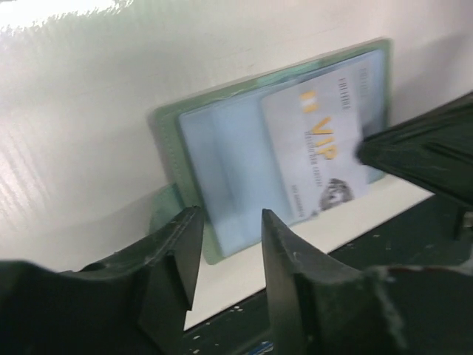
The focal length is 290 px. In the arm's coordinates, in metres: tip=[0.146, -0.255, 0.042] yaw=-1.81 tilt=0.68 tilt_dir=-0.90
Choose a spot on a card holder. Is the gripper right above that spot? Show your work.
Card holder: pixel (215, 155)
Going straight down, the gripper lands at: (214, 195)
Error right in the picture ≈ 0.001 m
Error up in the picture ≈ 0.024 m
Picture right, in the arm's axes = (cos(yaw), sin(yaw)) = (cos(-1.81), sin(-1.81)) = (-0.237, -0.972)
Picture up, in the arm's axes = (-sin(yaw), cos(yaw)) = (0.972, -0.237)
Move = error right × picture right + error up × picture up = 0.001 × (-0.237, -0.972) + 0.024 × (0.972, -0.237) = (0.023, -0.007) m
Goal = tip + move = (0.146, -0.255) + (0.023, -0.007) = (0.169, -0.262) m
Length of the move = √(0.023² + (-0.007)²) = 0.024 m
Lined up (within 0.02 m)? 0.024 ≥ 0.02, so no
